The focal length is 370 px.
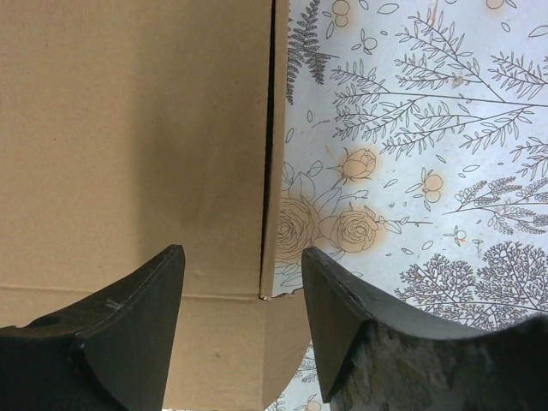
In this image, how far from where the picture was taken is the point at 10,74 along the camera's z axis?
0.465 ft

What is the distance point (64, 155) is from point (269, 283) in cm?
10.4

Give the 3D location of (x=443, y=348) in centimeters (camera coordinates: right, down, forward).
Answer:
(2.1, 1.7, 4.7)

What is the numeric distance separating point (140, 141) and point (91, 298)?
0.258ft

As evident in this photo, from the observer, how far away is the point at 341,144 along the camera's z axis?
0.704ft

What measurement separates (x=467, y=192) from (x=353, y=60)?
10.1cm

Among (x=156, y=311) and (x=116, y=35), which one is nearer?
(x=156, y=311)

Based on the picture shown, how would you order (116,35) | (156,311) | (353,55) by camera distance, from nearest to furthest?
(156,311) → (116,35) → (353,55)

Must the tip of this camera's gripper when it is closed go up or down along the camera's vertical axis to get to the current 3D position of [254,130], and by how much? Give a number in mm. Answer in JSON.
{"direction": "up", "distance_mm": 50}

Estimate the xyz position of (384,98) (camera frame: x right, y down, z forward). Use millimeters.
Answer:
(60, -59, 210)

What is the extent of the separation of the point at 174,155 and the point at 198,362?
97mm

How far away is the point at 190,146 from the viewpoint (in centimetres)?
15.0

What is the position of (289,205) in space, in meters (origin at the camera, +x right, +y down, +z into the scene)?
(0.009, 0.000, 0.221)

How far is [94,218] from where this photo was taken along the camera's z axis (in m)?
0.155

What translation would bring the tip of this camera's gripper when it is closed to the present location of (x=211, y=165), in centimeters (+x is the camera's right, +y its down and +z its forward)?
(-1.3, -3.6, 0.3)

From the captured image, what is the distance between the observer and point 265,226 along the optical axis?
0.158m

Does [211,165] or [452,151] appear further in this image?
[452,151]

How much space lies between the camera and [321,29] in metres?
0.201

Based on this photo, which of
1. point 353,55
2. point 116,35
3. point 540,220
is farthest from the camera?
point 540,220

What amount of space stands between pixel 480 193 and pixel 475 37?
8.5 cm

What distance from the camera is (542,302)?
0.240 meters

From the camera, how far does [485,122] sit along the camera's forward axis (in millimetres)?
214

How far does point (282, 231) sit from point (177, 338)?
0.291 feet

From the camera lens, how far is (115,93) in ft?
0.473

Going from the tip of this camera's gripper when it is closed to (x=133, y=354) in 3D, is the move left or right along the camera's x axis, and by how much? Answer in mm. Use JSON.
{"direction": "left", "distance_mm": 20}

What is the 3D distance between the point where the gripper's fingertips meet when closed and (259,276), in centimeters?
2.0

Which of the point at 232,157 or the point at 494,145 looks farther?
the point at 494,145
